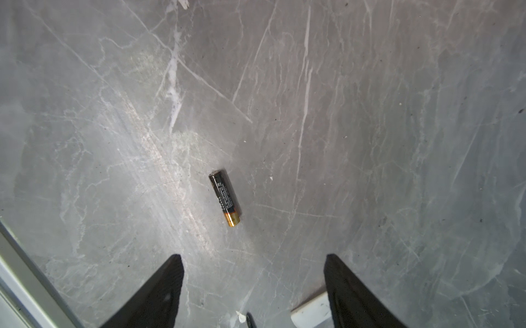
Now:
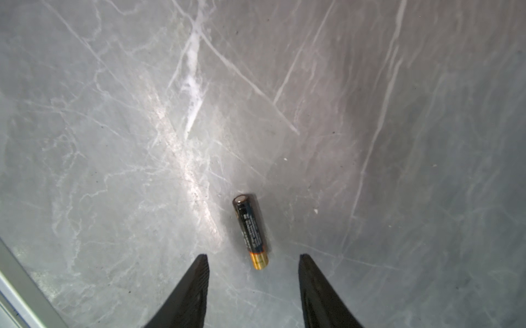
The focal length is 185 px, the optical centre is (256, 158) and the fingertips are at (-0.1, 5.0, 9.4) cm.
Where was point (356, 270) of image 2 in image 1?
[306, 221]
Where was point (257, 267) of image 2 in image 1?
[231, 224]
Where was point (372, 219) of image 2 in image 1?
[311, 180]
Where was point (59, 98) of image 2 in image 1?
[70, 109]
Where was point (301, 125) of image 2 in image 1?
[252, 116]
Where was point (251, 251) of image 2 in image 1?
[226, 212]
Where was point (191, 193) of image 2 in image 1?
[177, 174]
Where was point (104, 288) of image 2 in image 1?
[105, 266]
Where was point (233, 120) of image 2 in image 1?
[204, 116]
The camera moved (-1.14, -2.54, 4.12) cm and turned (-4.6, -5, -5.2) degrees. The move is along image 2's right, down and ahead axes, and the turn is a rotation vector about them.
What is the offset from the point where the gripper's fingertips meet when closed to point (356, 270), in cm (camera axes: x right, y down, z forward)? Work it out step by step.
Match in image 1: (306, 221)
Lens distortion: small
With the camera's turn undone = (306, 221) rotated by (4.6, 5, 5.2) degrees = (317, 211)
Disparity in y = 211 − 270 = -59 px
Pixels from centre = 211 − 158 = 53 px
Depth = (focal length × move down − pixels from centre × move ahead) ÷ disparity = (185 × (-2.54) − 53 × 4.12) ÷ (-59) = (-469.9 − 218.36) ÷ (-59) = -688.26 ÷ (-59) = 11.7 cm
Right of the camera ≈ 6.3 cm
Down from the camera ≈ 6.6 cm
Offset = (right, down, depth) − fingertips = (6.3, 6.6, 11.7) − (-0.1, 5.0, 9.4) = (6.4, 1.6, 2.3) cm
Is that point where the fingertips would close? no
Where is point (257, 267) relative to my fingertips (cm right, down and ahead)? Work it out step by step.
Match in image 1: (231, 224)
Lens distortion: small
With the camera's turn undone = (231, 224) rotated by (4.6, 5, 5.2) degrees = (243, 205)
Disparity in y = 205 − 267 = -62 px
Pixels from centre = 205 − 158 = 47 px
Depth = (focal length × move down − pixels from centre × move ahead) ÷ disparity = (185 × (-2.54) − 47 × 4.12) ÷ (-62) = (-469.9 − 193.64) ÷ (-62) = -663.54 ÷ (-62) = 10.7 cm
Right of the camera ≈ 0.1 cm
Down from the camera ≈ 5.9 cm
Offset = (right, down, depth) − fingertips = (0.1, 5.9, 10.7) − (-0.1, 5.0, 9.4) = (0.2, 0.9, 1.3) cm
Is that point where the fingertips would close? maybe
